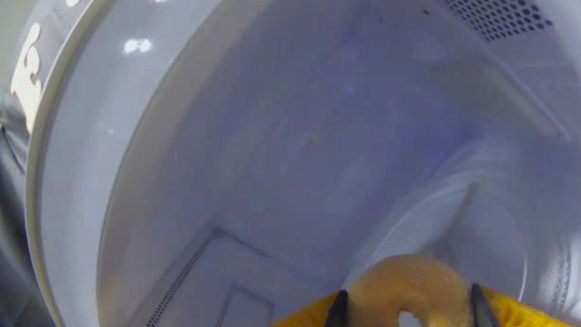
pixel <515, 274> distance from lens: 12.6 centimetres.
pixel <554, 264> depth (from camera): 10.5 centimetres.
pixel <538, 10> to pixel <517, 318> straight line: 13.1 centimetres.
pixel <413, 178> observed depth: 29.9 centimetres.
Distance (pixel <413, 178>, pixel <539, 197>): 16.1 centimetres.
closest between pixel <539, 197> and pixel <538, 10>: Pixel <538, 10>.
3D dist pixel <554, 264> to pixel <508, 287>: 3.2 centimetres.
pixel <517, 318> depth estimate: 7.7 centimetres.
